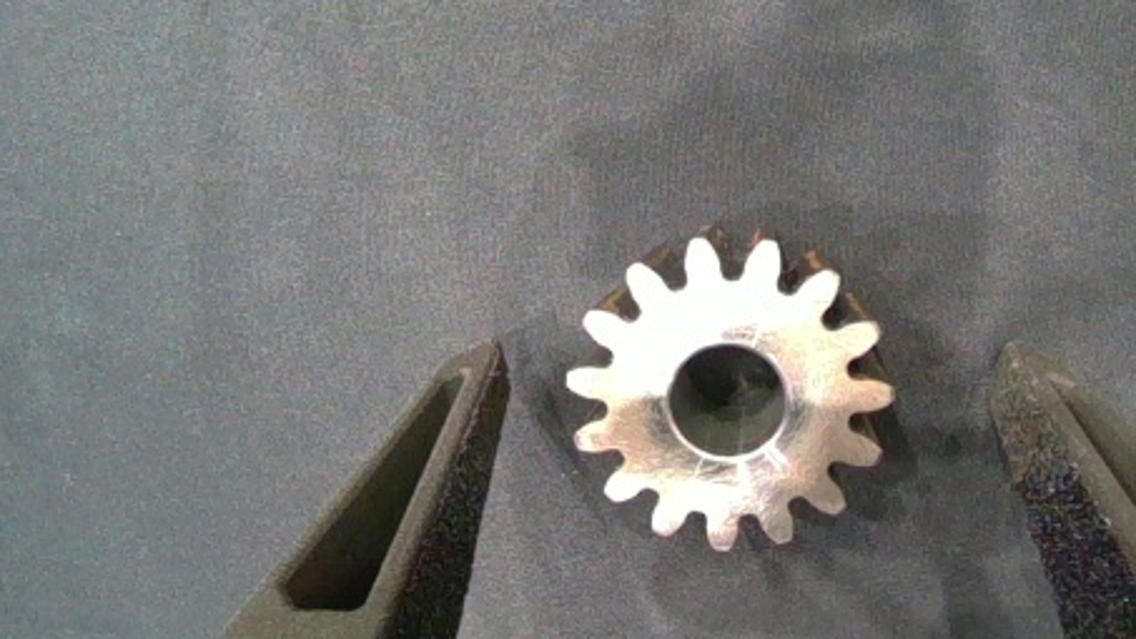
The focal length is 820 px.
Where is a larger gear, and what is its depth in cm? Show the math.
Position in the image: (733, 397)
Opposite edges: (711, 244), (746, 515)
Size in the image = sqrt((746 - 711)^2 + (515 - 244)^2) = 273 px
True size ≈ 3.7 cm
Depth = focal length * true size / size in the image = 820 * 3.7 / 273 = 11.1 cm
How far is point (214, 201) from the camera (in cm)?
12.5
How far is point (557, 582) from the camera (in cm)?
13.9
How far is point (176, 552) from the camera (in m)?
0.14
